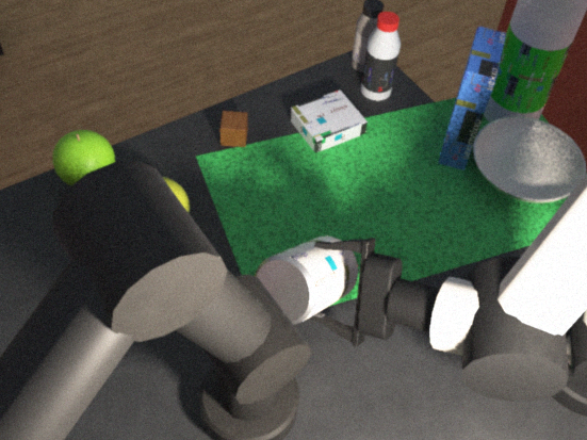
The bowl @ 528,159 sits 104.5 cm from the camera.
The block @ 233,129 sits 101.1 cm from the camera.
The box @ 472,97 sits 92.9 cm from the camera.
